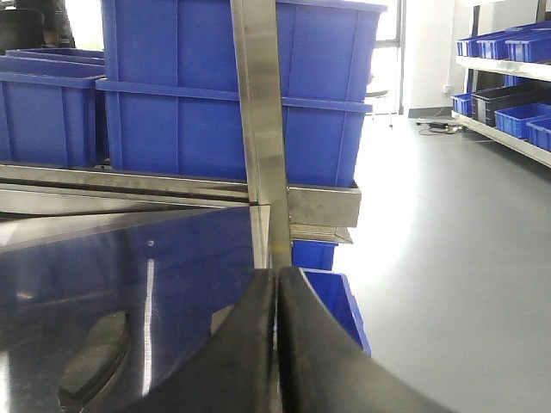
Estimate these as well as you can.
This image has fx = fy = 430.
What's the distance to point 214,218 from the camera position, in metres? 0.650 metres
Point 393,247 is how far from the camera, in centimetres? 228.5 centimetres
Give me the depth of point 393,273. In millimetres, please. 2051 millimetres
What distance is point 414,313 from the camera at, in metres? 1.755 metres
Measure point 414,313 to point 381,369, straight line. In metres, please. 1.831 metres
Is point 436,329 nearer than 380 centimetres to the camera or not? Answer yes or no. yes
